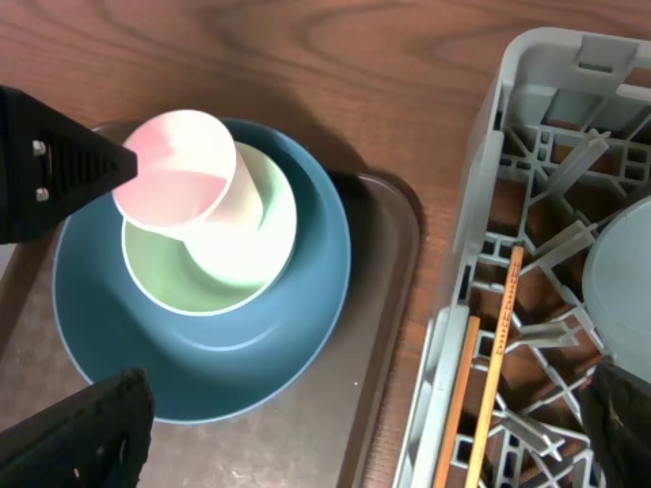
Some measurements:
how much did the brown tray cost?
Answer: i can't tell what the tray cost just from the photo.
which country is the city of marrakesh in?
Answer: marrakesh is in morocco.
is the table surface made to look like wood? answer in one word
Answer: yes
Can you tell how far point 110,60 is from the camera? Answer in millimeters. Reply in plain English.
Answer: About 408 millimetres from the camera.
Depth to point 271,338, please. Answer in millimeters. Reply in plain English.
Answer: Depth: 316 millimetres.
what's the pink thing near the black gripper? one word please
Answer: cup
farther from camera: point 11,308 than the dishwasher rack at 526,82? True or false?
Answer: true
